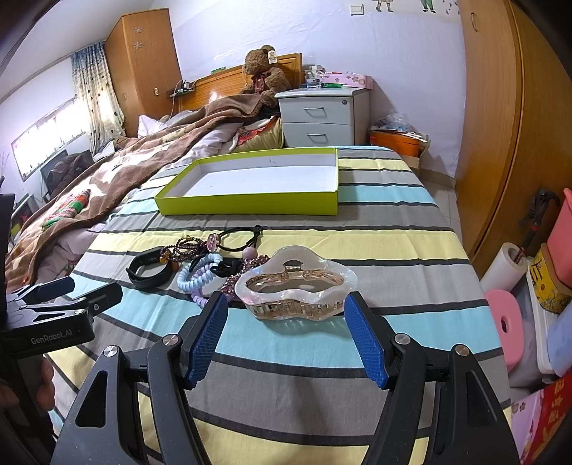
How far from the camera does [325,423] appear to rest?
10.4 cm

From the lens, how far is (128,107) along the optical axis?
1.645 meters

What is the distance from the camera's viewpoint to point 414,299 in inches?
6.31

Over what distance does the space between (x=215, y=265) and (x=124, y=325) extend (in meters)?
0.126

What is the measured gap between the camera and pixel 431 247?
197 millimetres

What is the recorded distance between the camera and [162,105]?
168.6 centimetres

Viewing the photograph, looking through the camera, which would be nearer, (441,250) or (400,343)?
(400,343)

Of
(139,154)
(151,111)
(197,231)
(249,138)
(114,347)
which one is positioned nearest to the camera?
(114,347)

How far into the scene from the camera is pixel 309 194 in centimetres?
24.5

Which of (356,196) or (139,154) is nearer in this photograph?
(356,196)

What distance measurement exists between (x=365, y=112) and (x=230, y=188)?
3.583ft

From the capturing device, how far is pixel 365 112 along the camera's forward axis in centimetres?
102.8

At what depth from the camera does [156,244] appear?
26.7 cm

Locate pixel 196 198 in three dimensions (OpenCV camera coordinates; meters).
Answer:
(-0.119, -0.057, 0.279)

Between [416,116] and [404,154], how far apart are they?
31.5 cm

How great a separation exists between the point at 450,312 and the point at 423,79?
1.389 metres

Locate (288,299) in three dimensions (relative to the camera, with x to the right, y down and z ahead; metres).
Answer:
(0.003, 0.041, 0.148)

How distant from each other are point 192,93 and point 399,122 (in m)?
1.847

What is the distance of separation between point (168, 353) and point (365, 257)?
0.187 m

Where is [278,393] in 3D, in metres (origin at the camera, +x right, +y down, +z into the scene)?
(-0.004, 0.106, 0.124)

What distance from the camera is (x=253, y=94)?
1.104 metres

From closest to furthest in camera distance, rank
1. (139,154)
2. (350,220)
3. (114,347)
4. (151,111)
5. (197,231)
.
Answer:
(114,347) < (350,220) < (197,231) < (139,154) < (151,111)

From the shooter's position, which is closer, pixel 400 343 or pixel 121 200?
pixel 400 343
